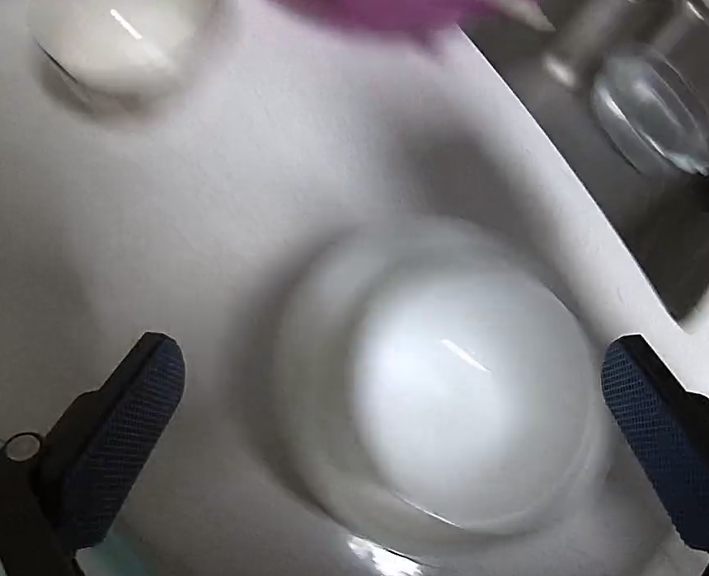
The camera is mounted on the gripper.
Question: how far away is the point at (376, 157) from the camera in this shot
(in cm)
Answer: 27.5 centimeters

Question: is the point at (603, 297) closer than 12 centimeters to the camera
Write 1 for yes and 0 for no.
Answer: 0

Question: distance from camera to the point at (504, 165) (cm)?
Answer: 30.1 centimeters

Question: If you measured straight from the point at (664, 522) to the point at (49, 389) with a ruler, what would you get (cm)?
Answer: 32.5 centimeters

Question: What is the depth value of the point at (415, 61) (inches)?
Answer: 12.3 inches

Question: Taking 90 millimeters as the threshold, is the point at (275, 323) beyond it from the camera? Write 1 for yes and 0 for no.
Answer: 1

